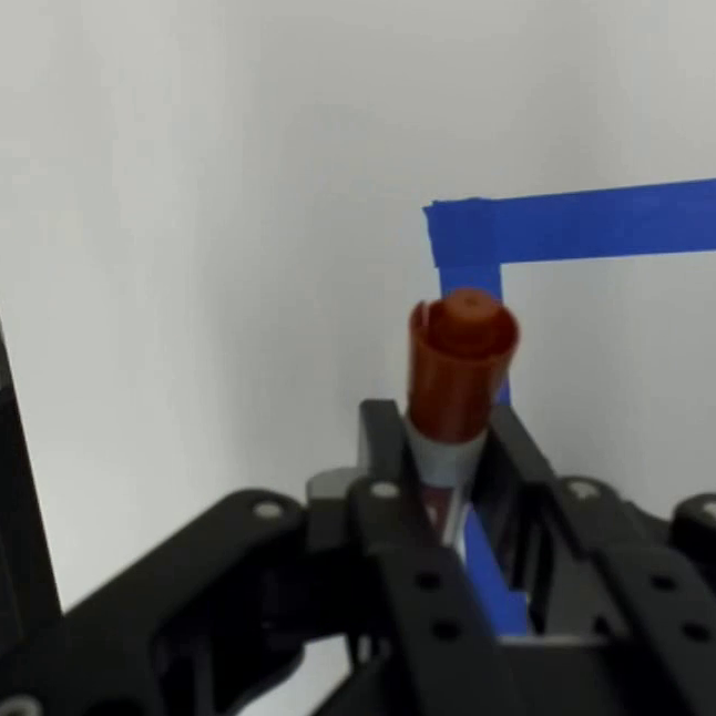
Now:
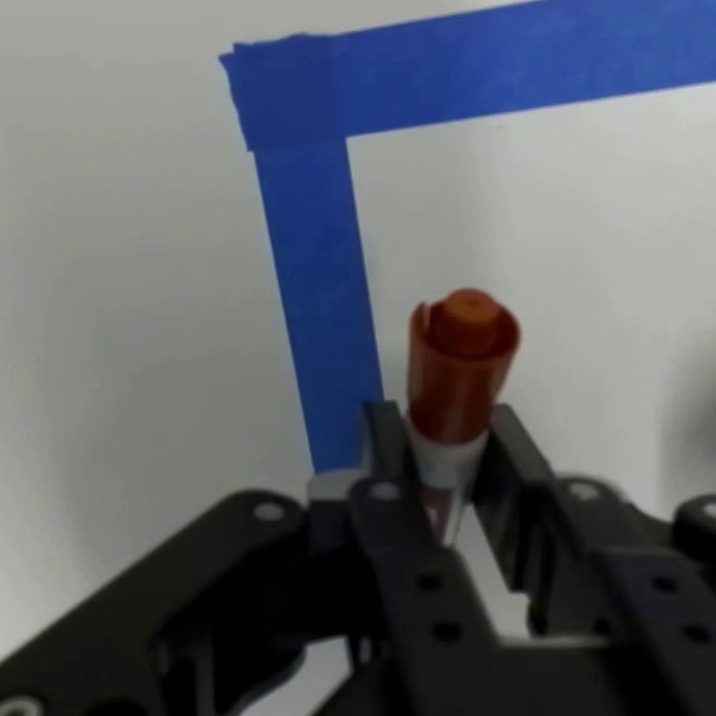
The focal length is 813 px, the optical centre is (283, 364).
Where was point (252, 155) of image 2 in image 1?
[437, 270]
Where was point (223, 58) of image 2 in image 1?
[425, 208]
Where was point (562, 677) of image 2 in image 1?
on the gripper
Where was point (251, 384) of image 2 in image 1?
hidden
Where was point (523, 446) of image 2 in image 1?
on the gripper
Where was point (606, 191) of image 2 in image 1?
[681, 315]
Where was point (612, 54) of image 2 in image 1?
[686, 225]
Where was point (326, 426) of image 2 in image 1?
hidden
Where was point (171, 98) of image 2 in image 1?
[390, 230]
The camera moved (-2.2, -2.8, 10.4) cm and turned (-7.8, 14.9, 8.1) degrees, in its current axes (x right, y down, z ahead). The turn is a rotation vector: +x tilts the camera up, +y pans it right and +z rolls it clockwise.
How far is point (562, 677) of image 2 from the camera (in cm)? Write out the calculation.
In image 1: it moves with the camera, so can't triangulate
Estimated depth: about 9.0 cm
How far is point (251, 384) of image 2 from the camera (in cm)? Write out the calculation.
In image 1: hidden, so can't triangulate
Estimated depth: about 22.7 cm
